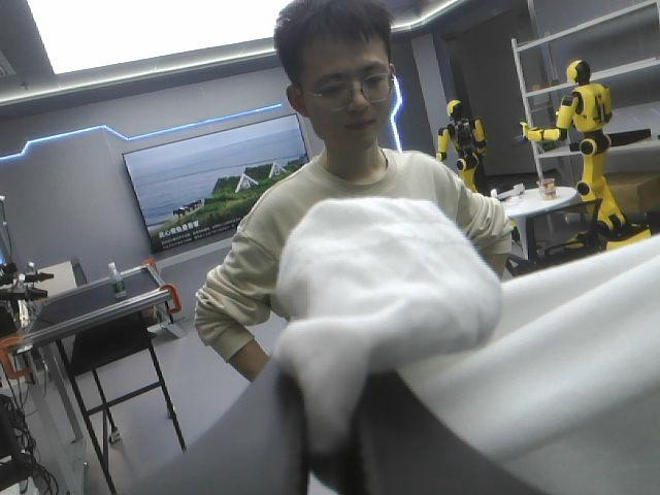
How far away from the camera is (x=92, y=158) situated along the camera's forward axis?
174.45 inches

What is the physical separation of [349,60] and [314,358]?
2.451ft

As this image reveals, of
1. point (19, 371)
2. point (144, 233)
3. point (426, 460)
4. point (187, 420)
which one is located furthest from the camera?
point (144, 233)

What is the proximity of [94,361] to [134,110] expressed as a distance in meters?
2.576

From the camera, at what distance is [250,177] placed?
15.712 feet

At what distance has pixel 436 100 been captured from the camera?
205.23 inches

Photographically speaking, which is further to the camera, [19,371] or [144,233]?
[144,233]

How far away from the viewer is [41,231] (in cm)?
439.9

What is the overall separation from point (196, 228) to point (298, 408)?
4808 mm

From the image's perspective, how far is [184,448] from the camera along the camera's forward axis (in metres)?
2.967

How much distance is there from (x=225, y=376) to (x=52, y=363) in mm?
1240

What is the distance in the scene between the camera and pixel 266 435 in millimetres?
72

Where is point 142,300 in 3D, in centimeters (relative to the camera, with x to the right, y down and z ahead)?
(-91.3, 39.2, 255.5)

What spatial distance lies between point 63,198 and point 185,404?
84.09 inches

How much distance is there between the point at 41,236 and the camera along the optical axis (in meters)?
4.405

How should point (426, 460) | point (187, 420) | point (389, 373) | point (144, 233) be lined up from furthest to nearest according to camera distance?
point (144, 233), point (187, 420), point (389, 373), point (426, 460)

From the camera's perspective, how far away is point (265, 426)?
74 millimetres

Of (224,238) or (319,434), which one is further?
(224,238)

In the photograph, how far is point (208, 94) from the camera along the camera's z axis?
465.0 cm

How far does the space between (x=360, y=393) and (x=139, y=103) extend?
4839mm

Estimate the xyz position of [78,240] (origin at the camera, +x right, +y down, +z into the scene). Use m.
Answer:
(-2.158, 0.163, 4.490)

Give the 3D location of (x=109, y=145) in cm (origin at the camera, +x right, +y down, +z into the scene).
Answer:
(-187.5, -66.3, 445.5)
